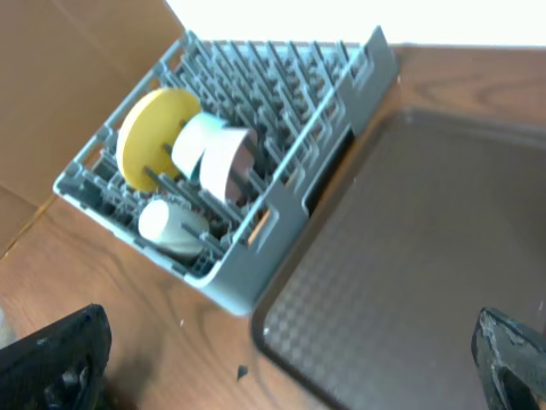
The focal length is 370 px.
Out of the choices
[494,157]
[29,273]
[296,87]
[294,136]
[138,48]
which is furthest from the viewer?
[138,48]

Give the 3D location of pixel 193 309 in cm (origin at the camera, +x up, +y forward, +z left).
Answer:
(-15.2, 54.3, 11.5)

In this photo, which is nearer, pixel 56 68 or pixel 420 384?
pixel 420 384

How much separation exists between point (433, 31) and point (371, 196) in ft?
1.030

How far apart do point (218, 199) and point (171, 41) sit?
67.2cm

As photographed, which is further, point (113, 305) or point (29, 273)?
point (29, 273)

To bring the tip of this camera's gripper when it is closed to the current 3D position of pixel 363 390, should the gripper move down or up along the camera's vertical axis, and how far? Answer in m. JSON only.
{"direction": "down", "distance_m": 0.161}

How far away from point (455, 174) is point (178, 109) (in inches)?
17.15

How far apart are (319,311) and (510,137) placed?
0.327 meters

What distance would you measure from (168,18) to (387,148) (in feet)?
2.468

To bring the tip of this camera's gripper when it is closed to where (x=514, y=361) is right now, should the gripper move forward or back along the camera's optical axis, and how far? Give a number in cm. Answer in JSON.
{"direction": "back", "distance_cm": 2.1}

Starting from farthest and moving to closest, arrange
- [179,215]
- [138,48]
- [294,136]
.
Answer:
[138,48] → [294,136] → [179,215]

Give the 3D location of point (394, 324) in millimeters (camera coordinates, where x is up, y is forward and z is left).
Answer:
(-132, 405, -135)

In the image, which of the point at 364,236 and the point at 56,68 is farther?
the point at 56,68

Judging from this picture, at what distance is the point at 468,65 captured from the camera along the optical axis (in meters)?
0.553

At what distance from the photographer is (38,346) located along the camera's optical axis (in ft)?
0.245

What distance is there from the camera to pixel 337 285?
0.460m

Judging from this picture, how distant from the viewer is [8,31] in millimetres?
762

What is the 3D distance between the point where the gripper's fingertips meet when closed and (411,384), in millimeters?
339

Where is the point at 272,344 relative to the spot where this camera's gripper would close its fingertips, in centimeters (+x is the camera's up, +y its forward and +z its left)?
(-13.8, 36.4, 0.4)

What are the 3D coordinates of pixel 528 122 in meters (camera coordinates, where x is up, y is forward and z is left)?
(0.106, 0.458, -0.329)

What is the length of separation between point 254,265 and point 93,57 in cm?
71.3

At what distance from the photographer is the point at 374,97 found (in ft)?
1.899

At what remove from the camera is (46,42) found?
31.95 inches

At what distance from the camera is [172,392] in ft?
1.605

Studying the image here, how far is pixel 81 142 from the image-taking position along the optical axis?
3.023 feet

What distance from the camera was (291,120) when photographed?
1.970 feet
